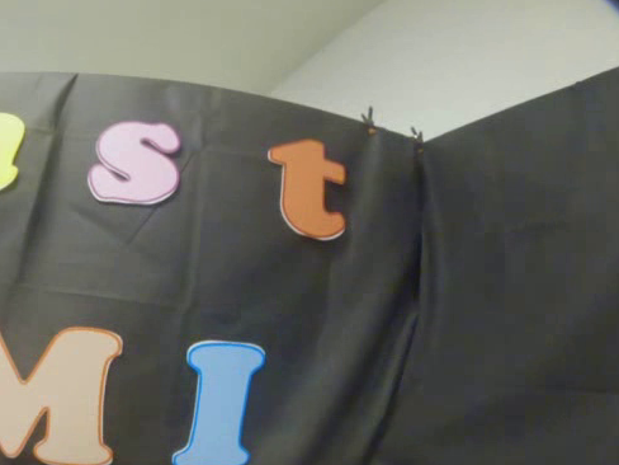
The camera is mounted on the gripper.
Distance from camera to the point at x=336, y=65: does it exceed 1000 mm?
A. Yes B. No
-> A
What distance separates the point at x=463, y=409 from the camera?
A. 348 mm B. 739 mm
-> B
Need to know if the point at x=485, y=371 is further from the camera than the point at x=78, y=456.
A. Yes B. No
-> A
What's nearer the camera in this picture, the point at x=311, y=220 or the point at x=43, y=342?
A. the point at x=311, y=220 B. the point at x=43, y=342
-> B
Depth estimate for the point at x=400, y=435, please.
A. 522 mm B. 334 mm C. 818 mm D. 213 mm
-> C
So how far is the point at x=463, y=409 from the point at x=336, y=65?
A. 1192 mm B. 2799 mm C. 778 mm D. 1827 mm
-> D
dist the point at x=43, y=342 to the point at x=485, y=371?
A. 890 mm B. 482 mm
-> A
